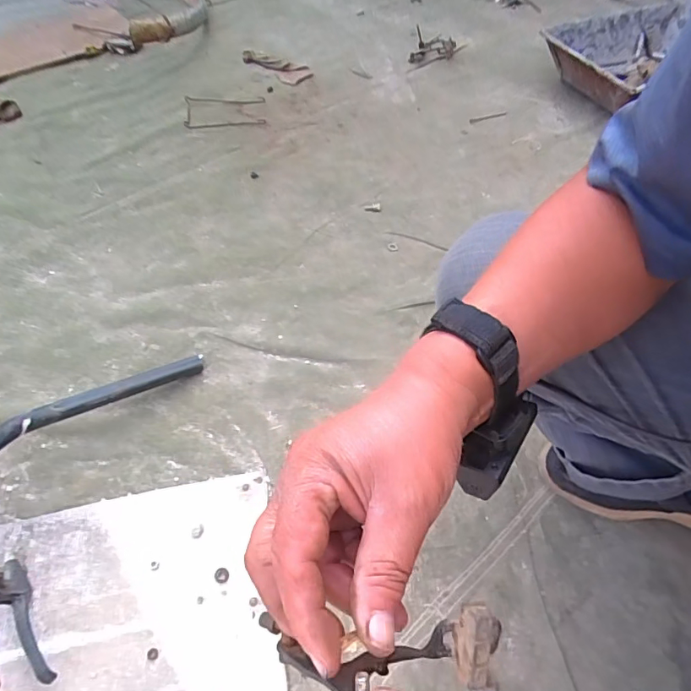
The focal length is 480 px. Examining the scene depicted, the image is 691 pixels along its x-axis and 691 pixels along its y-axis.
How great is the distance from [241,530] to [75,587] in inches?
7.54

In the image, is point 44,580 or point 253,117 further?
point 253,117

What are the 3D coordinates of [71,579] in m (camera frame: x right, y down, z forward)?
(-0.315, 0.268, 0.551)

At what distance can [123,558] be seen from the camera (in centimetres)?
55.9

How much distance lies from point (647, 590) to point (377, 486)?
0.519m

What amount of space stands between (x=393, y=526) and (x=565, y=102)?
1.212 metres

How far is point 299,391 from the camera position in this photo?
693 mm

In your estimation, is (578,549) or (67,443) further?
(67,443)

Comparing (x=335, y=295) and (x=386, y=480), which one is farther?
(x=335, y=295)

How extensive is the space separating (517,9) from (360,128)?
2.091 ft

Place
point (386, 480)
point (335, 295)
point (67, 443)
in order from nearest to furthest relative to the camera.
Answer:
point (386, 480) → point (67, 443) → point (335, 295)

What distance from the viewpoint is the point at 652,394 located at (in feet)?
1.168

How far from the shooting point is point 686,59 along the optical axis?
215 mm

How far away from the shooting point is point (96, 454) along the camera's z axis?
62.9cm

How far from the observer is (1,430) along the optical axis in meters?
0.563

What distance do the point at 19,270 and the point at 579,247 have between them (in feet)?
2.861

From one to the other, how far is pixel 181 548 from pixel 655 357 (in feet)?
1.728

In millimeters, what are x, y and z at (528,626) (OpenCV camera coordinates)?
(204, 313, 534)

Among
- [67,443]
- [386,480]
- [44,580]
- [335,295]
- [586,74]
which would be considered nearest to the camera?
[386,480]

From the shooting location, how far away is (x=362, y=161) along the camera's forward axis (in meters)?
0.980

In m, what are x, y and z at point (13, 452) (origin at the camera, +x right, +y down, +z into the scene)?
(-0.443, 0.143, 0.641)

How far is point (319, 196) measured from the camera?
937mm

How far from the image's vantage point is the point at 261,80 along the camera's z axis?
3.727 feet
